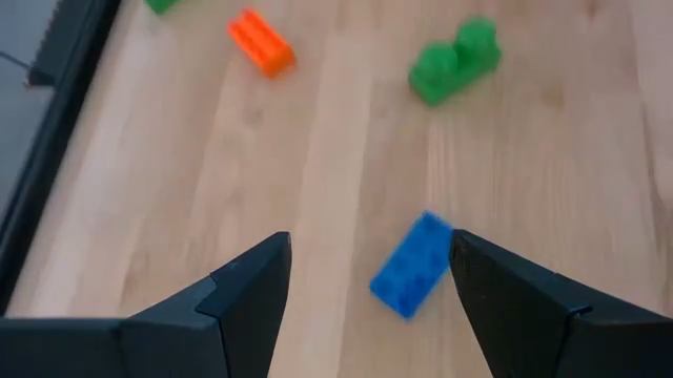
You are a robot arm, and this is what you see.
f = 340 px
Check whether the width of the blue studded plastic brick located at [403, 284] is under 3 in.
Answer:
yes
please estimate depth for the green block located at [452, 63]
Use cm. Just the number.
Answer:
24
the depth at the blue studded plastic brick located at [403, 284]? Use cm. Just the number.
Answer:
22
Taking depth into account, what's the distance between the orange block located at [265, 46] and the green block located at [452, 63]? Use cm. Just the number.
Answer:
16
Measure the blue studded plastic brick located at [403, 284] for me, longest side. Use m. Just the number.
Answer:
0.07
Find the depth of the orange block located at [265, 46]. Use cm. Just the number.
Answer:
29
